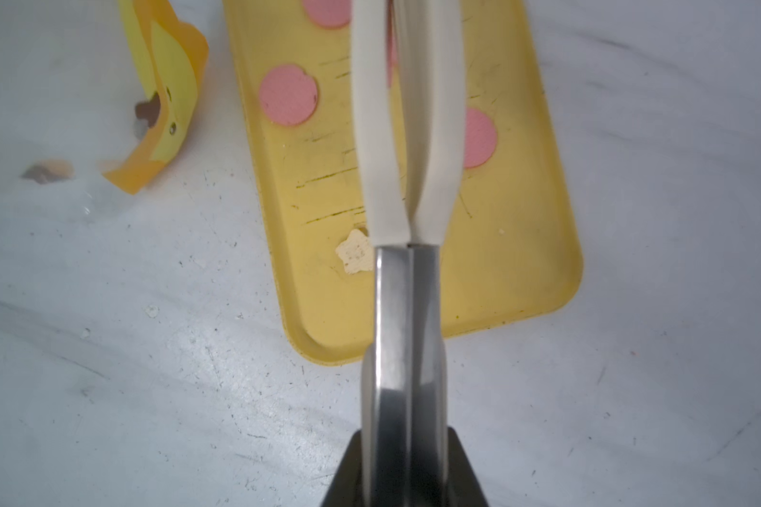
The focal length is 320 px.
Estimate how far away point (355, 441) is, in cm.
9.0
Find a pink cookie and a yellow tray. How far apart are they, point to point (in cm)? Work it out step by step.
Pink cookie: at (287, 94), depth: about 23.8 cm
Yellow tray: at (511, 249), depth: about 24.4 cm
Gap across the image: about 19.8 cm
Depth gap = 24.4 - 23.8 = 0.6 cm
Distance = sqrt(gap across the image^2 + depth gap^2) = sqrt(19.8^2 + 0.6^2) = 19.8 cm
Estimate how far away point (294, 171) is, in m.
0.239
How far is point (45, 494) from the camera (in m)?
0.223
